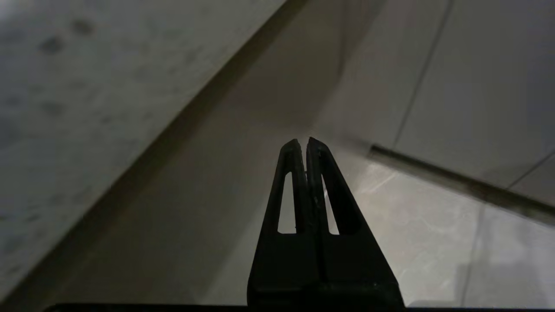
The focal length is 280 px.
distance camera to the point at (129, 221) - 0.10 m
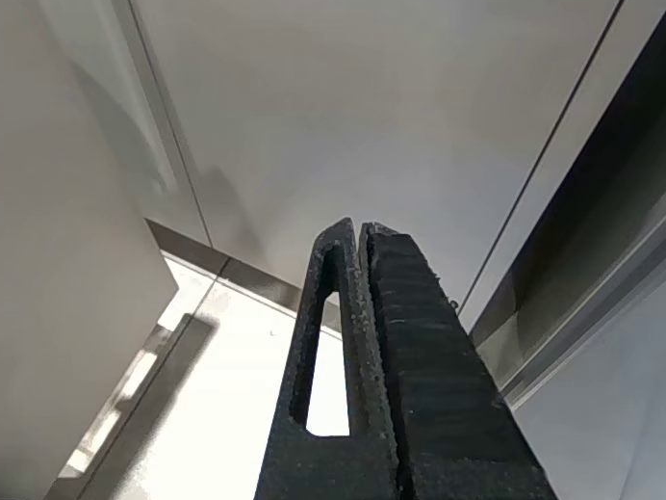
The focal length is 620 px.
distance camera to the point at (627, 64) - 0.30 m
